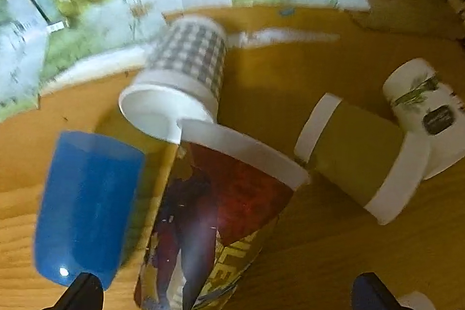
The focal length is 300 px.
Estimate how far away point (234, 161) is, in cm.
14.4
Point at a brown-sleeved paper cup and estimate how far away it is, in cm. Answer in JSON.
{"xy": [230, 186], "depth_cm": 14.5}
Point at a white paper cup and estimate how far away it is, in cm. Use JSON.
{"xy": [178, 84], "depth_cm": 17.9}
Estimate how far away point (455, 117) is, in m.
0.165
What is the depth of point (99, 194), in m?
0.184
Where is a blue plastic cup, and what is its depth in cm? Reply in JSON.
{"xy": [94, 170], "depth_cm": 18.1}
